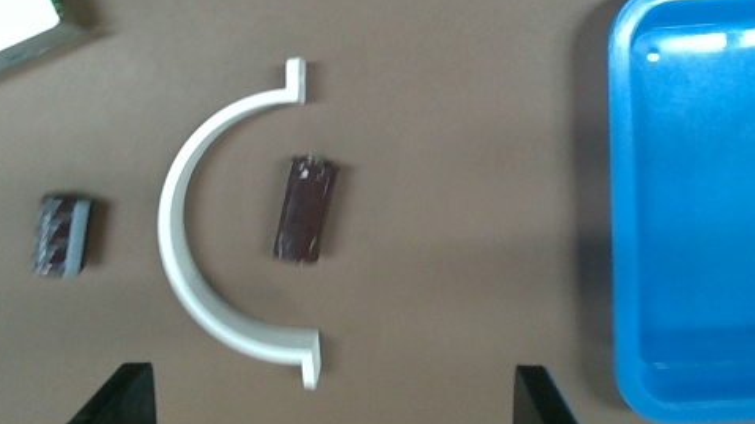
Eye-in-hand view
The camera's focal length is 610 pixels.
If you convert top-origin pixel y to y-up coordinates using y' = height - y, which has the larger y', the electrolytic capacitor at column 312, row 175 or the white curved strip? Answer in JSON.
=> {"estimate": "the electrolytic capacitor"}
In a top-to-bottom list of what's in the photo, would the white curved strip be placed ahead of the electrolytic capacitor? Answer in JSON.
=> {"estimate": "no"}
